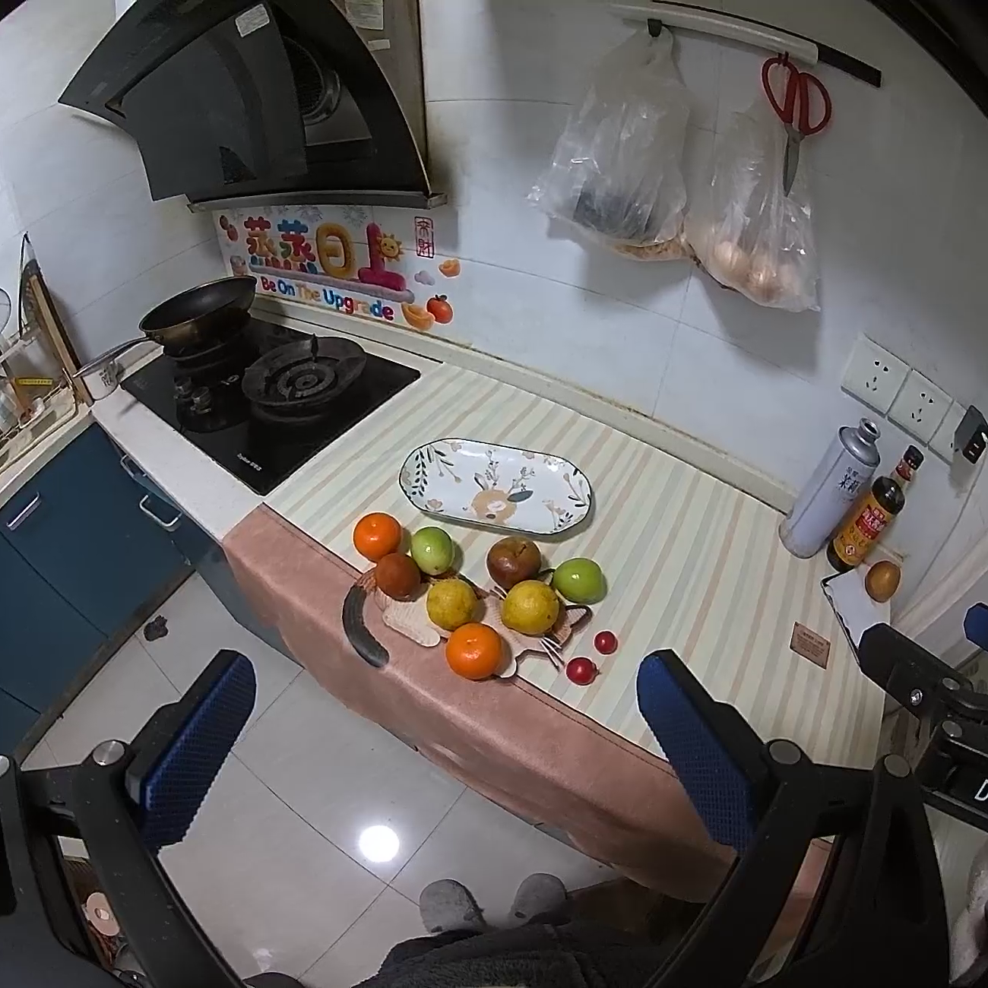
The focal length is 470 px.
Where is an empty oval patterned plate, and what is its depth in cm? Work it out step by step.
Position in the image: (496, 489)
Opposite edges: (400, 469), (593, 506)
Size in pixels = √((593 − 400)² + (506 − 469)²) = 197 px
Real size ≈ 28.3 cm
Depth = focal length × real size / size in pixels = 470 × 28.3 / 197 = 67.5 cm
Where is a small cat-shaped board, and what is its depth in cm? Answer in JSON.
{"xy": [410, 622], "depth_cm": 55.3}
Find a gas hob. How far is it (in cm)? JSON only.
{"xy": [273, 387], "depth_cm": 84.7}
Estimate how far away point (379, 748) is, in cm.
115.2
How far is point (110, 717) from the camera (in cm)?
115.8
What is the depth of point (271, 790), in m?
1.06
